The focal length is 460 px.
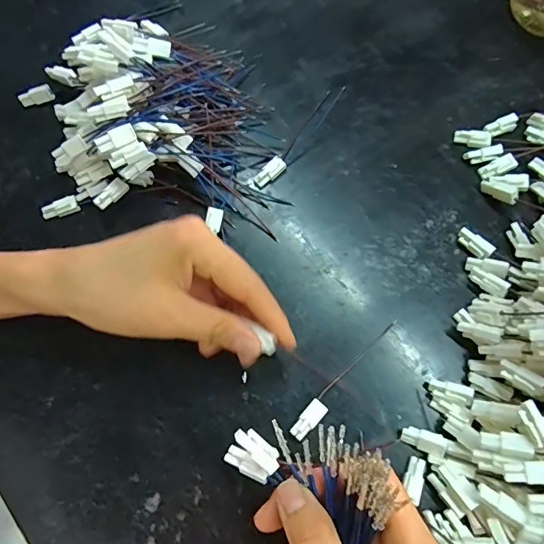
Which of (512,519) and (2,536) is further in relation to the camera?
(2,536)

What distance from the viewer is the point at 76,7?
0.39m

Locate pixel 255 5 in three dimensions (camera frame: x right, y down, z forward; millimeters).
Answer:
(-14, -230, 393)

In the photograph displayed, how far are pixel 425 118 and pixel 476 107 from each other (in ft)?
0.14

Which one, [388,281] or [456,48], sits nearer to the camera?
[388,281]

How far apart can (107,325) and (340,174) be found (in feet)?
0.65

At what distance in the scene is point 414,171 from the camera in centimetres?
33.4

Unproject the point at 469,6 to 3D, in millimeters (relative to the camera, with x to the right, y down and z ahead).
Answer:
(169, -227, 389)

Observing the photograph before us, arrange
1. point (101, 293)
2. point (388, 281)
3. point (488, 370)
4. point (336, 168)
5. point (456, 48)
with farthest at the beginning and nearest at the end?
point (456, 48), point (336, 168), point (388, 281), point (488, 370), point (101, 293)

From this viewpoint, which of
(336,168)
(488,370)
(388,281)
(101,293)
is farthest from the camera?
(336,168)

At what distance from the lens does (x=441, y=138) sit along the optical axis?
13.52 inches

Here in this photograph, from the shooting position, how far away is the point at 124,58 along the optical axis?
0.972 feet

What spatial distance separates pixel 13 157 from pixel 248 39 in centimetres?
20.8

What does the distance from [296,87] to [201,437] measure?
10.50 inches

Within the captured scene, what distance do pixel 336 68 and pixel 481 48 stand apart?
12.0cm

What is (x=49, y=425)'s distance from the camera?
0.928 ft

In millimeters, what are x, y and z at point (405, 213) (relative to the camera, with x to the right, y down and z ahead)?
(94, -41, 322)

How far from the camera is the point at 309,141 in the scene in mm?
345

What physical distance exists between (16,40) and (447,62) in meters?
0.36

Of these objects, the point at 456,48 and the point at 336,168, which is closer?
the point at 336,168

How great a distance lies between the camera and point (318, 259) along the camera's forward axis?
31.2 centimetres

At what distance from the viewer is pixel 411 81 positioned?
362 mm

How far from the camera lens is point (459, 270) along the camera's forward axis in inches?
12.11
